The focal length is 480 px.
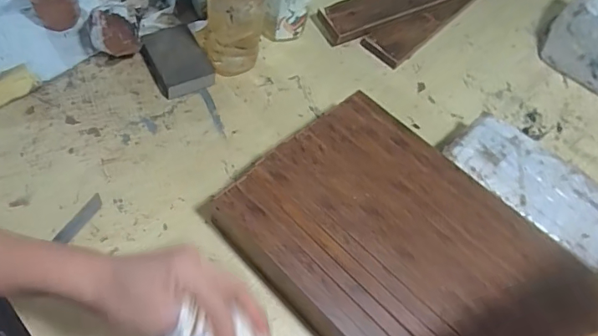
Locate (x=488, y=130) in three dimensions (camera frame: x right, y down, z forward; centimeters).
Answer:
(21.8, -4.4, 62.4)

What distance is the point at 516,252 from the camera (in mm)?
542

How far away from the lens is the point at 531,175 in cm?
60.4

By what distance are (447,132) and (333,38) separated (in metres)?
0.201

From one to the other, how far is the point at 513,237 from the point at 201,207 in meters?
0.337

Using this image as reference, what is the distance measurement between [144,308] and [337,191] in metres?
0.270

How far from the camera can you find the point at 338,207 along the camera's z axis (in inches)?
20.97

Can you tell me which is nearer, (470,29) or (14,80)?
(14,80)

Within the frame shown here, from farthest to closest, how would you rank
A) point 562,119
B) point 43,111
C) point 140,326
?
point 562,119 → point 43,111 → point 140,326

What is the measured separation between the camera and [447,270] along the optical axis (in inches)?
20.61

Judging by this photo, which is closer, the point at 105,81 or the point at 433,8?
the point at 105,81

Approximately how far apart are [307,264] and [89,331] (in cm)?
23.8

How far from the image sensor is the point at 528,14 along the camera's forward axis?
828mm

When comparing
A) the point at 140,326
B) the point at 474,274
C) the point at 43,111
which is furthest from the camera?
the point at 43,111

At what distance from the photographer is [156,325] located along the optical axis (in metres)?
0.334

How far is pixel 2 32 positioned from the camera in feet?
2.114

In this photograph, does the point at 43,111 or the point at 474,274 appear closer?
the point at 474,274

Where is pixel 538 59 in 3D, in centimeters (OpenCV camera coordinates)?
(33.9, -15.8, 78.4)

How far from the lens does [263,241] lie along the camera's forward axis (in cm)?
49.3

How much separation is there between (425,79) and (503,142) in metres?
0.159

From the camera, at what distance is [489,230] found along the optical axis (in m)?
0.551

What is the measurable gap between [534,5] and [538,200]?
395 millimetres

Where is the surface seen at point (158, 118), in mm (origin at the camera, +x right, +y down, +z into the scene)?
(-187, -66, 611)
